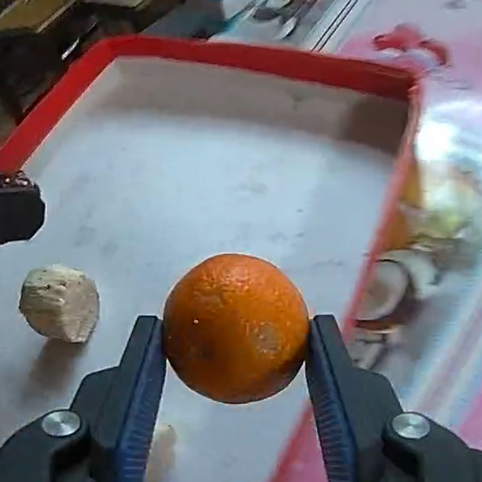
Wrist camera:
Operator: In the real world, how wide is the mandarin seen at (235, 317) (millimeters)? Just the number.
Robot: 33
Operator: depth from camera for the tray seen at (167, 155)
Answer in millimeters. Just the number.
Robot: 269
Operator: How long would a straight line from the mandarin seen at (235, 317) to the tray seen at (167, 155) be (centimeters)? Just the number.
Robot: 17.3
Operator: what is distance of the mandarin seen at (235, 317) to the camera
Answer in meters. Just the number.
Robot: 0.107
